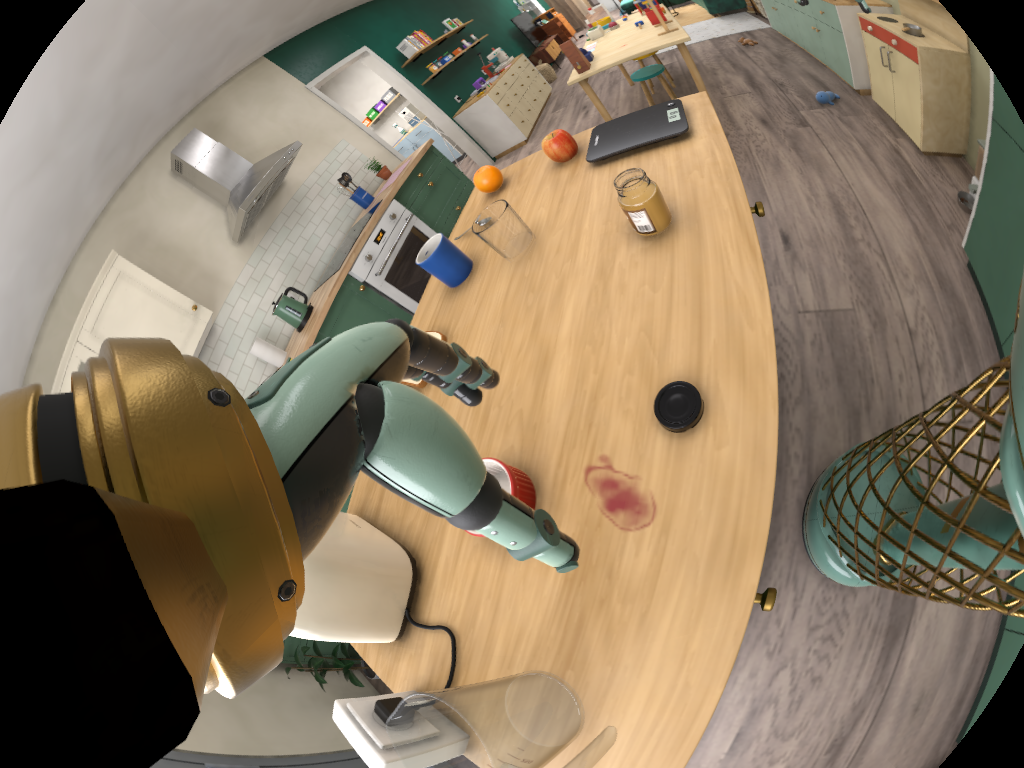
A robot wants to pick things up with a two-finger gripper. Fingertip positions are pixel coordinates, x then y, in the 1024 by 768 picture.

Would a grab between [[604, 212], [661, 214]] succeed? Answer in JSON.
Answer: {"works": false, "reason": "slips"}

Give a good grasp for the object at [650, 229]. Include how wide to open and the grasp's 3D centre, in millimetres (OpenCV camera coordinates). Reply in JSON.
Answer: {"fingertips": [[614, 209], [664, 185]], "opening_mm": 77, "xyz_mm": [167, -244, 386]}

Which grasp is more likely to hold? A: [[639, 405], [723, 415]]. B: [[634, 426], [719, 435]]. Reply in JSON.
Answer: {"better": "A", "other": "slips"}

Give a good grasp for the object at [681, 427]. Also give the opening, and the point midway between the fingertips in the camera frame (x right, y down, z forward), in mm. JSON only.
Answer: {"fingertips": [[651, 427], [707, 388]], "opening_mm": 68, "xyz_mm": [164, 24, 310]}

